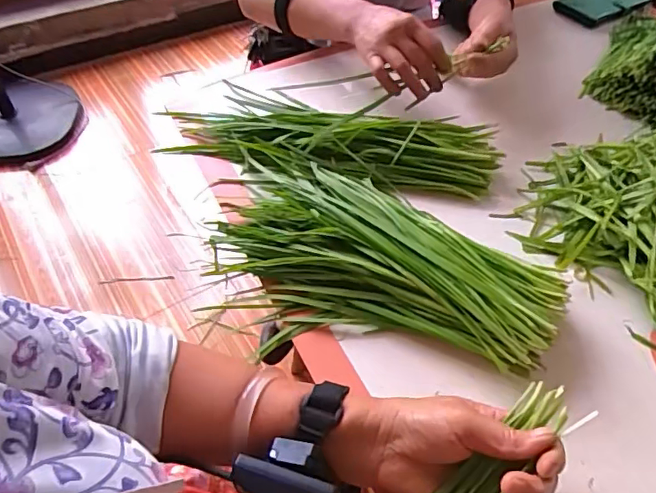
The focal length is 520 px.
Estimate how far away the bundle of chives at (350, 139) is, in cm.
57.4
